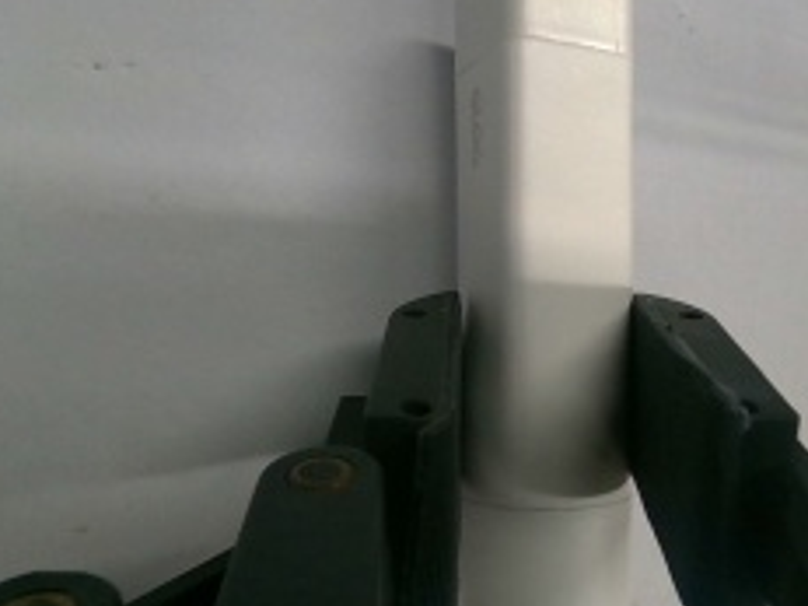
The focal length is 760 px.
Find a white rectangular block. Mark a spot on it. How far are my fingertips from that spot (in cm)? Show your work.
Where the fingertips would meet: pixel (561, 368), depth ≈ 11.2 cm
White rectangular block: pixel (543, 159), depth ≈ 9.4 cm
Ahead = object depth − fingertip depth = 9.4 − 11.2 = -1.8 cm
Right of the fingertips ≈ -0.4 cm
Down from the fingertips ≈ -2.6 cm
Distance = √(ahead² + right² + down²) = √((-1.8)² + (-0.4)² + (-2.6)²) = 3.2 cm
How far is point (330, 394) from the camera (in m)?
0.11
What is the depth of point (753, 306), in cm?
17.2
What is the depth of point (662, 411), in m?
0.09
